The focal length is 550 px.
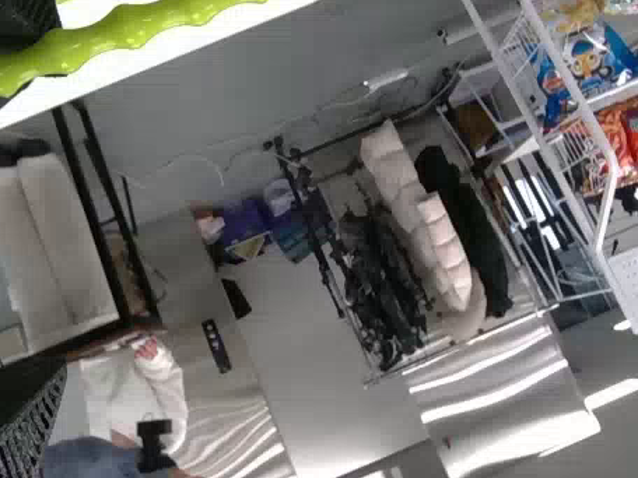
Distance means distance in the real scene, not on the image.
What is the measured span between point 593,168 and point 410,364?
227.4 cm

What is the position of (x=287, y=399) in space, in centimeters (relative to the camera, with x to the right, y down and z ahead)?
(-28.8, 142.9, 495.9)

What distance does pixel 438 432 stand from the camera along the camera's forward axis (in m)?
3.605

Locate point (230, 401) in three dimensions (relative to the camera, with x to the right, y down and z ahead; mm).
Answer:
(-598, 1090, 3692)

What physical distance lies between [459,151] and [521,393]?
1.654m

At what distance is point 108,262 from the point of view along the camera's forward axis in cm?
164.9

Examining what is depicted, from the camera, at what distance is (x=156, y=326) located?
1.810m

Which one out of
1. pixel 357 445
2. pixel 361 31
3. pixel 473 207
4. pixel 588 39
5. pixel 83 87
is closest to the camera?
pixel 83 87

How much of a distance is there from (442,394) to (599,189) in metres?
2.484

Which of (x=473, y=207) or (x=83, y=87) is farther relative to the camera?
(x=473, y=207)

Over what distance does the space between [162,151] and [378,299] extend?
1.448 meters

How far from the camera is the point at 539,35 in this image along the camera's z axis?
122.3 cm

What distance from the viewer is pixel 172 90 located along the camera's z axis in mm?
2393

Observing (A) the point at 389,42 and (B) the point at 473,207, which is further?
(B) the point at 473,207

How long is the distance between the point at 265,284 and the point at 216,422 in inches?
62.65

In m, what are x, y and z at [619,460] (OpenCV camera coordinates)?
(1.982, 1.468, 3.779)

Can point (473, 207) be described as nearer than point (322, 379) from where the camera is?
Yes

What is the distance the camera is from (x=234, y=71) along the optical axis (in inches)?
96.78

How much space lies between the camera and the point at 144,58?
30.39 inches

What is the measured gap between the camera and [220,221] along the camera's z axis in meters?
4.080

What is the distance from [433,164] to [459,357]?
1.266 meters

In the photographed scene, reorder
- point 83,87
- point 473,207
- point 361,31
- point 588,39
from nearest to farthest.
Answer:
point 83,87 < point 588,39 < point 361,31 < point 473,207

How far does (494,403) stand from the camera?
3.616 m
